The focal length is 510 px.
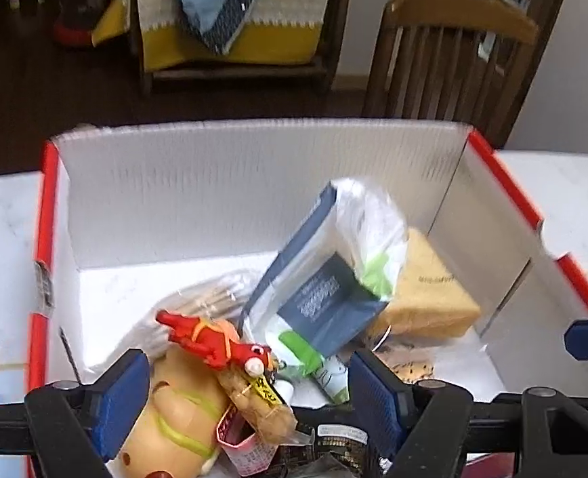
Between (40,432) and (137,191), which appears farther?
(137,191)

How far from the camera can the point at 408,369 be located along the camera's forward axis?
279 mm

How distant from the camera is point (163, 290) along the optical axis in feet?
1.07

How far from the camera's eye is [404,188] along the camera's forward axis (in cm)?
36.0

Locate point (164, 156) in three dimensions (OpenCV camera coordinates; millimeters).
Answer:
(-75, -48, 286)

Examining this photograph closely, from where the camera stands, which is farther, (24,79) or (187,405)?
(24,79)

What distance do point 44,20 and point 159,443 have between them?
2753mm

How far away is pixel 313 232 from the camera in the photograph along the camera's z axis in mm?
242

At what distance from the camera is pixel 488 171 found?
1.052 feet

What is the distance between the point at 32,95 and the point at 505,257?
1.94 m

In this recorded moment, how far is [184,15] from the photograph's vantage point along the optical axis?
1.53m

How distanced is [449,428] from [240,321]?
17.0 cm

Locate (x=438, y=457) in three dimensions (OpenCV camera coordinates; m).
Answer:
(0.024, 0.035, 0.074)

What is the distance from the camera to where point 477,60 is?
3.591ft

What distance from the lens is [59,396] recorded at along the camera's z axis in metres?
0.09

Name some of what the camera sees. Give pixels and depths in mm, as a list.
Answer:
- red-edged white cardboard box [255, 180]: 316 mm

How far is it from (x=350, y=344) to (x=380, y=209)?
0.08 metres

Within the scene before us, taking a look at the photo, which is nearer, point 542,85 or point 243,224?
point 243,224
